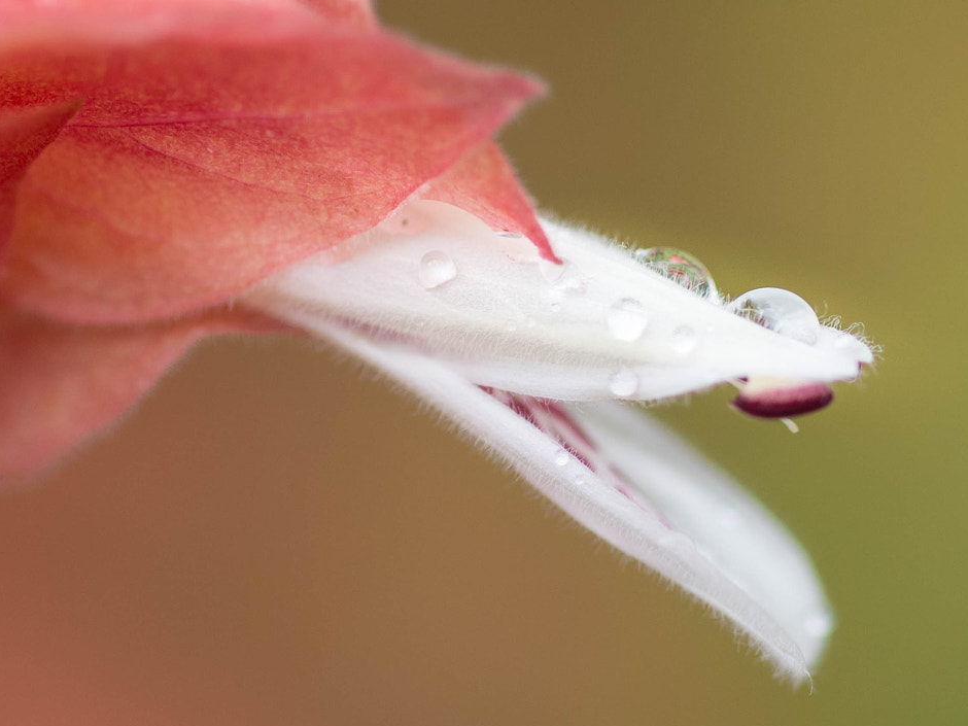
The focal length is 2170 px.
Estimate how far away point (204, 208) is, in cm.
4.6
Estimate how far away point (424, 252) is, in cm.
4.9
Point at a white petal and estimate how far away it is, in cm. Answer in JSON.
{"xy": [546, 311], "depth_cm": 4.9}
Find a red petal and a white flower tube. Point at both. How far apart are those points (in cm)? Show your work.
Red petal: pixel (42, 392), depth ≈ 5.0 cm
White flower tube: pixel (580, 378), depth ≈ 4.9 cm
Difference across the image ≈ 1.2 cm
Depth difference = 5.0 − 4.9 = 0.1 cm
Total distance = √(difference across the image² + depth difference²) = √(1.2² + 0.1²) = 1.2 cm
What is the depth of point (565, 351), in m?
0.049
